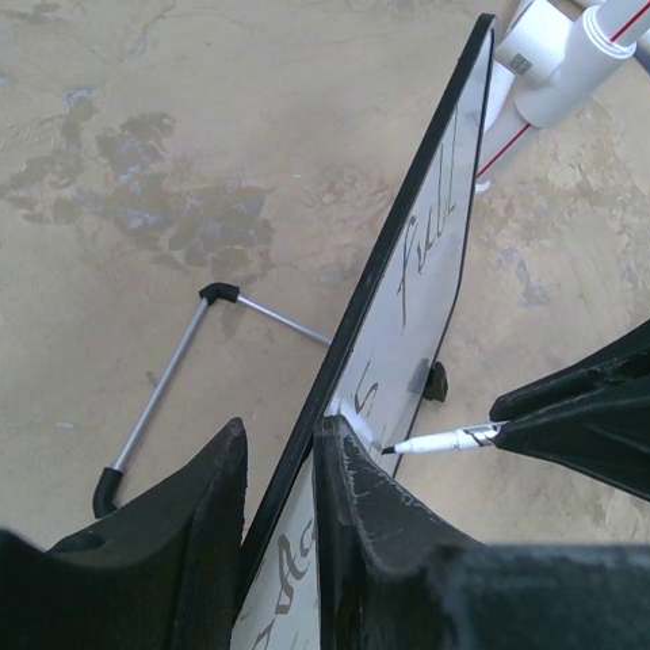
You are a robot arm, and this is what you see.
Along the approach axis only, how far from the fingertips to the thin metal leg located at x=309, y=332 (mm)? Format: JSON
Answer: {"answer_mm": 175}
The marker located at x=473, y=436 within 240 mm of the fingers' ends? Format: JSON
Answer: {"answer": true}
